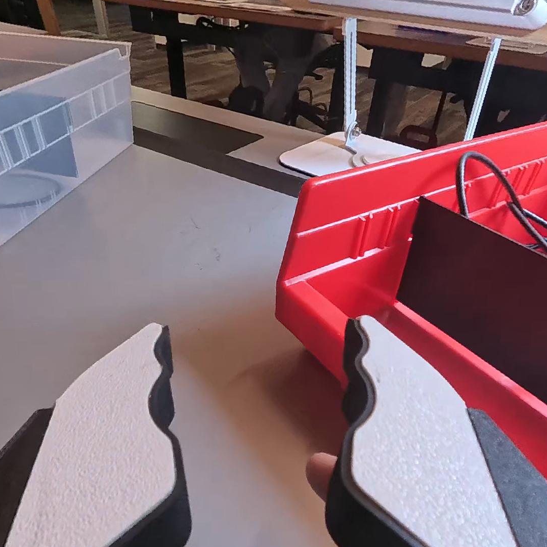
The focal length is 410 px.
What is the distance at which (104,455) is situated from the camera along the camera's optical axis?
7.2 centimetres

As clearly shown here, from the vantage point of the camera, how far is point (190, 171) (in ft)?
1.613

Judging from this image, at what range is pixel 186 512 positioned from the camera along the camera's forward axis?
0.069m

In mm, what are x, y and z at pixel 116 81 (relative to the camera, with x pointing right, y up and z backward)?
(-172, 198, -484)

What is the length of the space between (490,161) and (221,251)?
0.202 m

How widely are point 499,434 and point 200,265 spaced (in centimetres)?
27.9

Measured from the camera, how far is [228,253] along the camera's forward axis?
13.89 inches

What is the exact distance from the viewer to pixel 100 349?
0.250m

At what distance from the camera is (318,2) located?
17.53 inches

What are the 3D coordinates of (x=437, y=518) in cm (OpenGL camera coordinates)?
(2.7, -4.1, -6.1)

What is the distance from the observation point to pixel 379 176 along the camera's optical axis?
0.235 m

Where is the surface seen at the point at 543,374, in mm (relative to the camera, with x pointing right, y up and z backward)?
(146, -57, -220)

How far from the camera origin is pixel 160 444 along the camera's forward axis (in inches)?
2.96

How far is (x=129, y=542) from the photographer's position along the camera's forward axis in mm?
57
